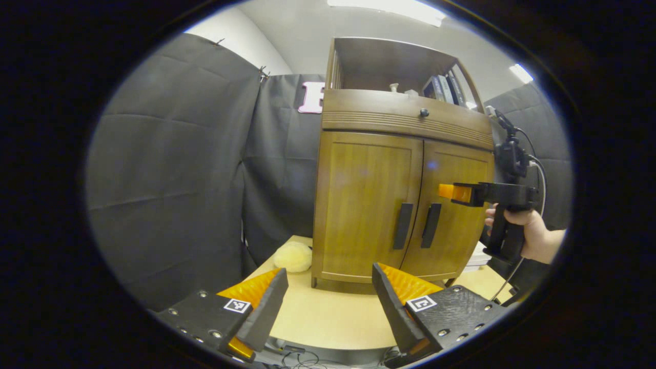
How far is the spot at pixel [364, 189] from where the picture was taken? Approximately 44.3 cm.
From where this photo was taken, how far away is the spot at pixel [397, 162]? The camera is 42.2 cm from the spot at pixel [397, 162].
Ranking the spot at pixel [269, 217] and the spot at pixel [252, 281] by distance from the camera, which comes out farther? The more distant is the spot at pixel [269, 217].
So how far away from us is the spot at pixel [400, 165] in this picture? Looks like 42.1 cm.
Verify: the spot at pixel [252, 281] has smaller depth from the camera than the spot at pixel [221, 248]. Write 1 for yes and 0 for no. 1
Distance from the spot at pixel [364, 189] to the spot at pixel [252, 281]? I get 38.2 cm.
